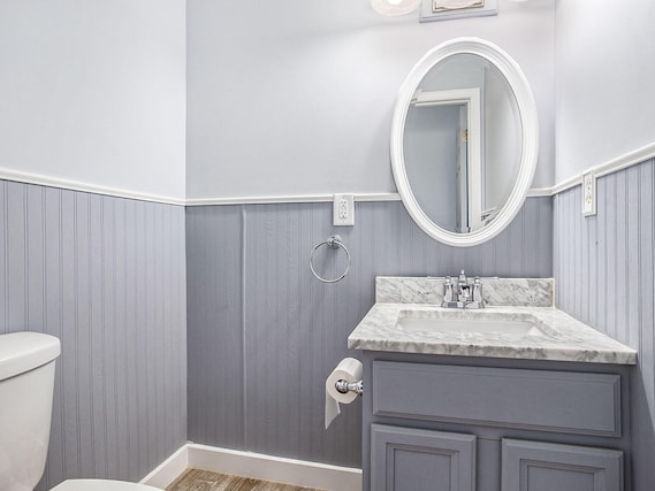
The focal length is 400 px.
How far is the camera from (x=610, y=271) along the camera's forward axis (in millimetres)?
1001

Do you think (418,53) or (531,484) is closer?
(531,484)

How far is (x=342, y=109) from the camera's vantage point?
1638 mm

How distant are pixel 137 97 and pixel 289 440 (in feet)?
4.96

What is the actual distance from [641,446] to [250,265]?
1394 mm

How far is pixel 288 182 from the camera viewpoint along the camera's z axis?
170 centimetres

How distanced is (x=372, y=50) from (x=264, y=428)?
165 cm

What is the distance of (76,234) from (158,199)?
0.40 meters

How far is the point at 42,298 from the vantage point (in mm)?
1174

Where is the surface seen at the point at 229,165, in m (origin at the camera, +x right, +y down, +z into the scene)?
(-0.43, -0.36, 1.77)

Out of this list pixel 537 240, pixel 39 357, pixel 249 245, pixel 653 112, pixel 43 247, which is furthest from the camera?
pixel 249 245

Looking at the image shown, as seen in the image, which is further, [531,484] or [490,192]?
[490,192]

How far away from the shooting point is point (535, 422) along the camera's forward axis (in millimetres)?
907

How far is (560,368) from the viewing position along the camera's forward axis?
902mm

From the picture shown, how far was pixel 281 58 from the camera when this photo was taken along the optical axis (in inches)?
67.0

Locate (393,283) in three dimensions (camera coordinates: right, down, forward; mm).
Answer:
(257, 148, 1551)

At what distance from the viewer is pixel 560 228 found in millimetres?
1380

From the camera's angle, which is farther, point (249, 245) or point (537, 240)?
point (249, 245)

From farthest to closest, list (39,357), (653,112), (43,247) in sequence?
(43,247), (39,357), (653,112)

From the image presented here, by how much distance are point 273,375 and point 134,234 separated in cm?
80

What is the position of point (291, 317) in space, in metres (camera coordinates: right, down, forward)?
(-0.15, 0.31, 1.69)

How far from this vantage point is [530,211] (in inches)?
58.1

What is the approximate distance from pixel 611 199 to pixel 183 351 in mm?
1693
